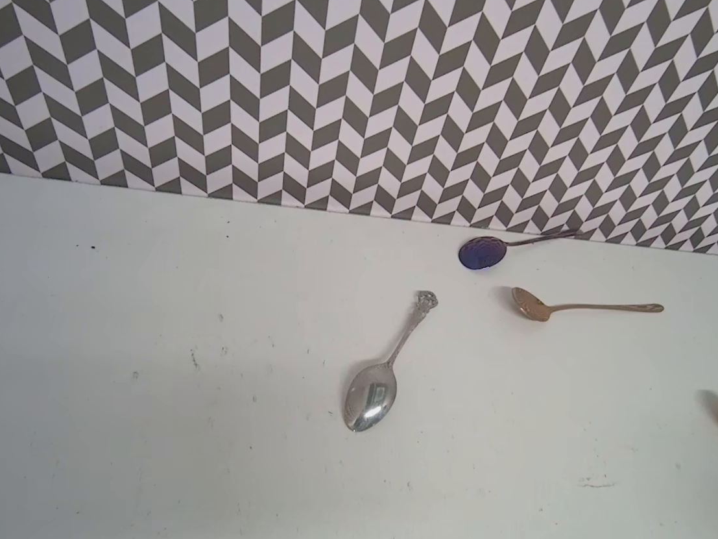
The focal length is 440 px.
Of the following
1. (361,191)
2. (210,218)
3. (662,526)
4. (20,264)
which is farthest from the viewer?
(361,191)

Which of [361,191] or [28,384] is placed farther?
[361,191]

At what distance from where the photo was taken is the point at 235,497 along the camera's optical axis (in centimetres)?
27.2

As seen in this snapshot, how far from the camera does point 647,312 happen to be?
51.0 centimetres

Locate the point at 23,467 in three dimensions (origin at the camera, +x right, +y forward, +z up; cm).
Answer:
(-21.2, 25.8, -11.8)

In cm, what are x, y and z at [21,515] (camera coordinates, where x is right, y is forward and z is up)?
(-20.2, 24.0, -13.8)

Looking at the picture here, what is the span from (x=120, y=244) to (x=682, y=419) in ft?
1.805

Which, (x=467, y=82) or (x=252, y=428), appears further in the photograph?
(x=467, y=82)

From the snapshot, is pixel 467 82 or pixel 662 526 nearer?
pixel 662 526

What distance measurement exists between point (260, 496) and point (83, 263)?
24.5 cm

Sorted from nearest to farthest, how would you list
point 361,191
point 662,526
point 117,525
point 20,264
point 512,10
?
point 117,525
point 662,526
point 20,264
point 512,10
point 361,191

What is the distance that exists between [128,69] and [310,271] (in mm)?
220

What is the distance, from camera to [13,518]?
0.238m

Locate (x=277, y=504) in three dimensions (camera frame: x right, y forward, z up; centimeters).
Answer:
(-5.5, 27.5, -14.9)

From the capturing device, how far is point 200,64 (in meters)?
0.397

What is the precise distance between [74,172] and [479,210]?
0.436 m

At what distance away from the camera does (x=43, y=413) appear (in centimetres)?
28.4

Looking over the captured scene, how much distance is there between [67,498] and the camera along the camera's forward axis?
25.1 centimetres

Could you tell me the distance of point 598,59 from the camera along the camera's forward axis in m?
0.441

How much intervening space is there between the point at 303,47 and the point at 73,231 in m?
0.255

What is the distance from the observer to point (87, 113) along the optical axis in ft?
1.339

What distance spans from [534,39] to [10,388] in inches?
19.52

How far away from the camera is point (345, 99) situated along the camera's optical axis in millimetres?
434
